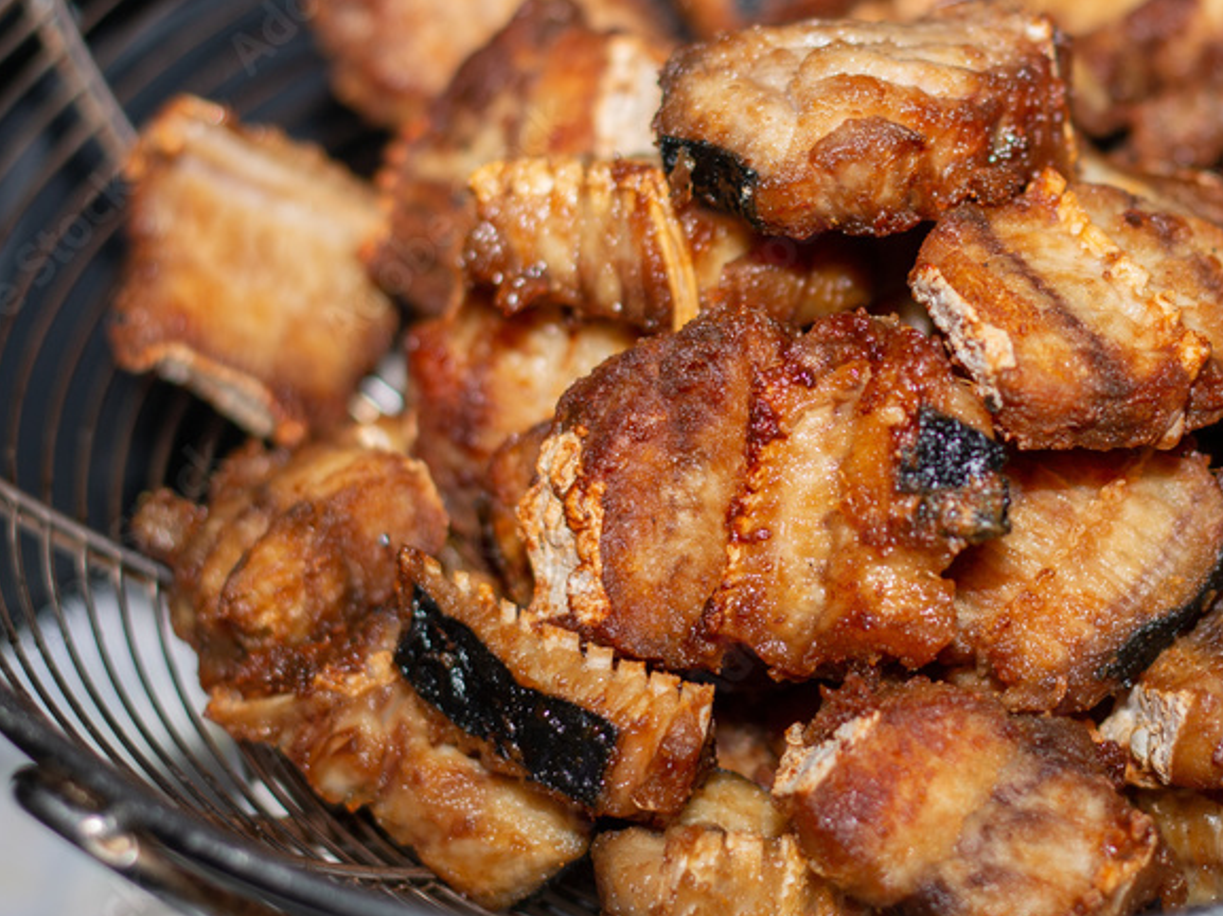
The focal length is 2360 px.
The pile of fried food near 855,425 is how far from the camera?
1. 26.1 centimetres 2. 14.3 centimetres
1.

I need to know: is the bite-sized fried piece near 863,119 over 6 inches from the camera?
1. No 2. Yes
2.

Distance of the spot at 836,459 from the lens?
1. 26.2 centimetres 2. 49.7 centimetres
1.

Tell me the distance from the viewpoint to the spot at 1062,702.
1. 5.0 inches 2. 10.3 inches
2.

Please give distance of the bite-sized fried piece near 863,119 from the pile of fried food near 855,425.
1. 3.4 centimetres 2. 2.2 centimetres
1.

